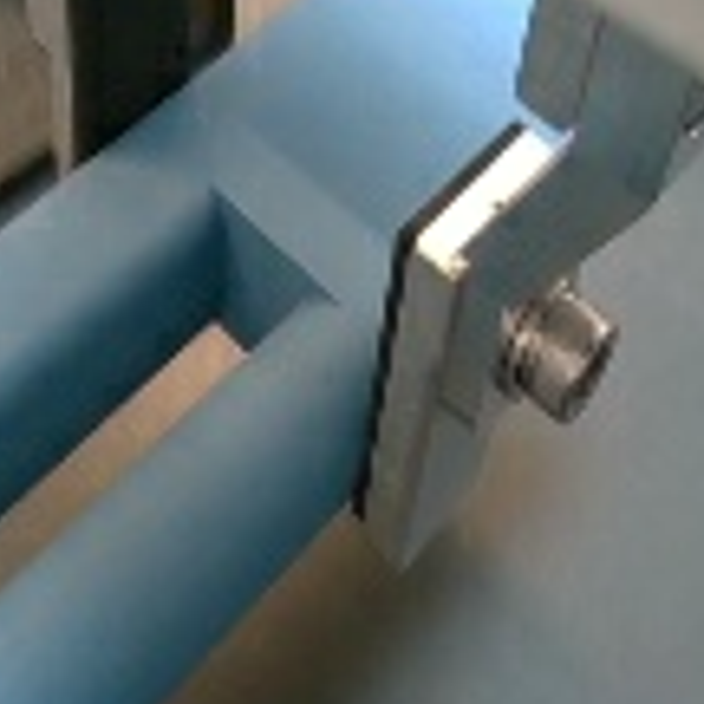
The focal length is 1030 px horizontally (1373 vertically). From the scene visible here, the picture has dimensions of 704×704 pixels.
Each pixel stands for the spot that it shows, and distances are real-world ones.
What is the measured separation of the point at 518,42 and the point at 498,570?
72 millimetres

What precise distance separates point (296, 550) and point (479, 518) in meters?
0.09

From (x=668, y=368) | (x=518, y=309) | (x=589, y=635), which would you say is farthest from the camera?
(x=668, y=368)

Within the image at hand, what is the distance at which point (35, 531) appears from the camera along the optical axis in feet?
0.61

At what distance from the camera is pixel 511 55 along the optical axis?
0.16 metres

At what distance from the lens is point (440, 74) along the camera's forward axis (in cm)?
15.9

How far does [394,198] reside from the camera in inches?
5.64

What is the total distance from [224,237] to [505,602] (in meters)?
0.08

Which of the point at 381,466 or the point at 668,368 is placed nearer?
the point at 381,466

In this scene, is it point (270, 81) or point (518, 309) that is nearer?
point (518, 309)

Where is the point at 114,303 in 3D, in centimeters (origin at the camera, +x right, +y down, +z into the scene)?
(-3.1, -0.5, 13.1)

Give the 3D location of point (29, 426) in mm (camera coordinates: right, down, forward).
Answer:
(-40, 7, 125)

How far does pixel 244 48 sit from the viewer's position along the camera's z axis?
0.16m

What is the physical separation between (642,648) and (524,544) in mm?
25

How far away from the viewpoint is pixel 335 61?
0.16m

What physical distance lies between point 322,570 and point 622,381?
7.6 cm

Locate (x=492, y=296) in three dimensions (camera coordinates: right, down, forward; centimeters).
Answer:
(1.4, -0.4, 11.0)

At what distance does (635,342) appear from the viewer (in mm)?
234

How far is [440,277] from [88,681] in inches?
1.89

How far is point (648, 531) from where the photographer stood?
0.677ft

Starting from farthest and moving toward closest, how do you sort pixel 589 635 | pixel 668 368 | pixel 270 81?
pixel 668 368 → pixel 589 635 → pixel 270 81

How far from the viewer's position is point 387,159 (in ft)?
0.48
